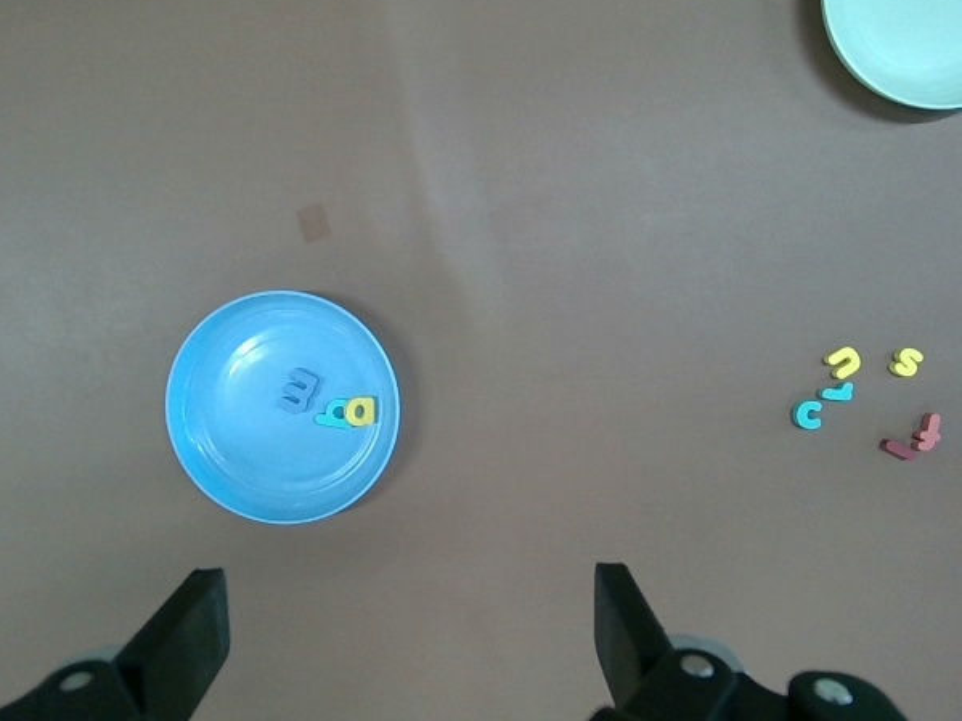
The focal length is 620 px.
Measured along the approach axis, the fingertips are short of the blue plate at pixel (x=281, y=391) by 14.8 inches.
With the gripper as reference, the blue plate at pixel (x=281, y=391) sits to the left.
